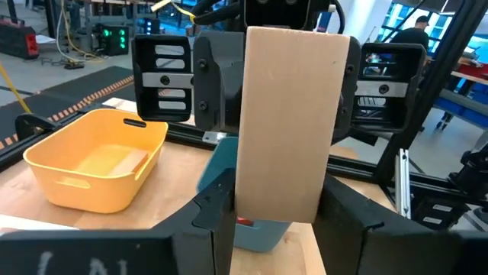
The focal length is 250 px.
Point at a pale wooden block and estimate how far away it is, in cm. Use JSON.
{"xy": [295, 58], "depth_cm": 7.3}
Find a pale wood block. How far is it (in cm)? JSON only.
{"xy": [131, 163], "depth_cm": 45.6}
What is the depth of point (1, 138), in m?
1.71
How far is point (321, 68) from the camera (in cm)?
7.4
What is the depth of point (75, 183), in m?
0.32
